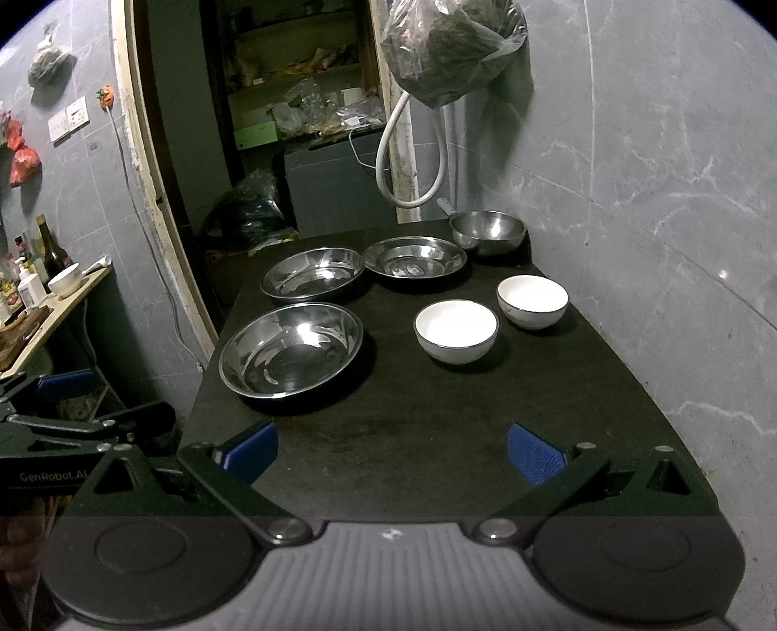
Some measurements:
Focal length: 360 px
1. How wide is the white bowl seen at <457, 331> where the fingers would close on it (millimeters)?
84 millimeters
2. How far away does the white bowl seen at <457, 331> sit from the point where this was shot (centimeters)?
39.2 centimeters
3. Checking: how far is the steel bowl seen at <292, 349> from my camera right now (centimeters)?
41.4 centimeters
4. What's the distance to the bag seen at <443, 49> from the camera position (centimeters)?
38.7 centimeters
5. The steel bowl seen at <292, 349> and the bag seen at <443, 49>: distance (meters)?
0.465 meters
